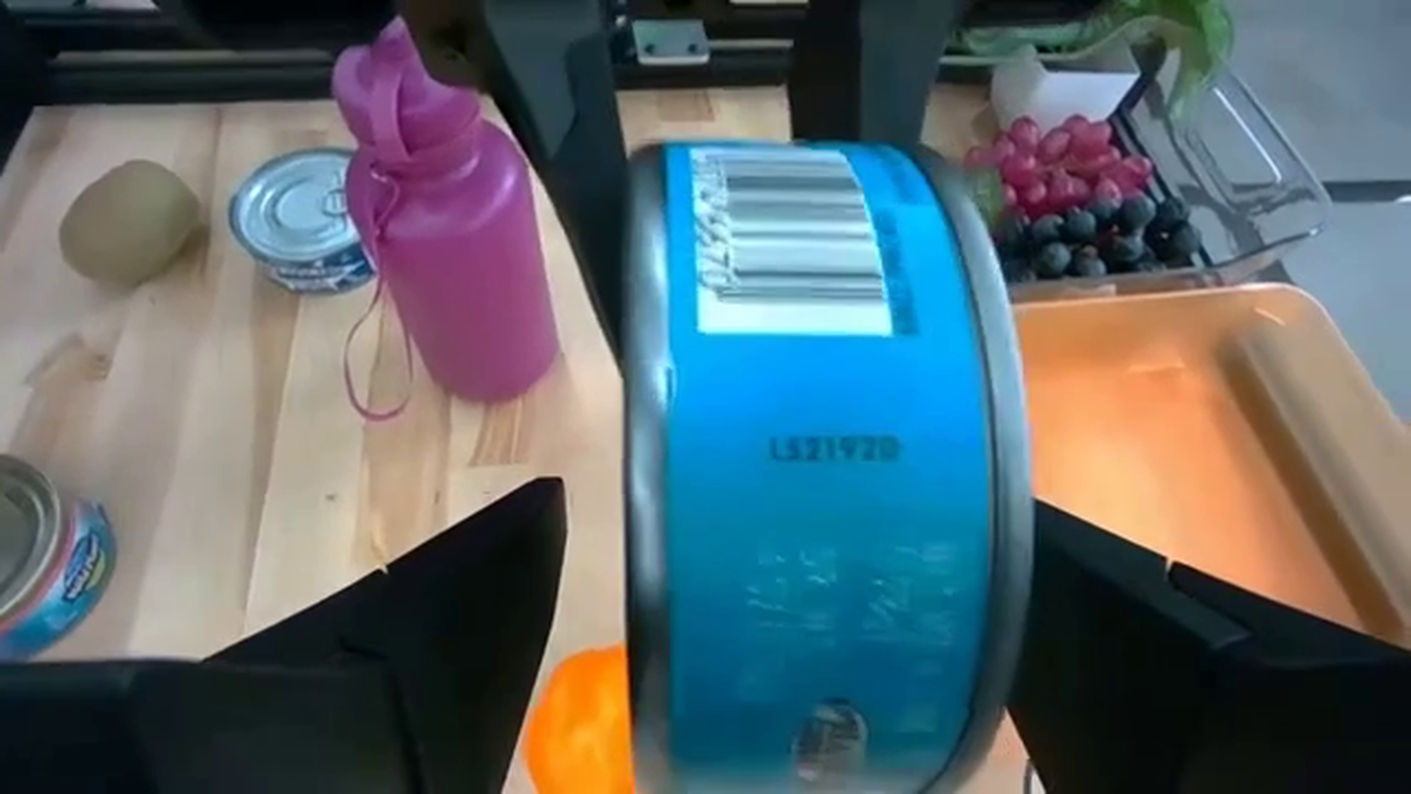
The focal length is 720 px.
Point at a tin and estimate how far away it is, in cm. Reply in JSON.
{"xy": [292, 223], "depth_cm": 39.2}
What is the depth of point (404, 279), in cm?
28.8
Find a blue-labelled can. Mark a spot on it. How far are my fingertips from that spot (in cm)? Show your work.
Where the fingertips would meet: pixel (769, 513), depth: about 10.9 cm
Blue-labelled can: pixel (830, 508), depth: about 5.9 cm
Forward = object depth - fingertip depth = 5.9 - 10.9 = -5.0 cm
Right of the fingertips: about 0.0 cm
Down from the fingertips: about -0.9 cm
Distance = sqrt(forward^2 + right^2 + down^2) = sqrt((-5.0)^2 + 0.0^2 + (-0.9)^2) = 5.1 cm
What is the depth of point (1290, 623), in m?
0.064
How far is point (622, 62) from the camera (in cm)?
49.4
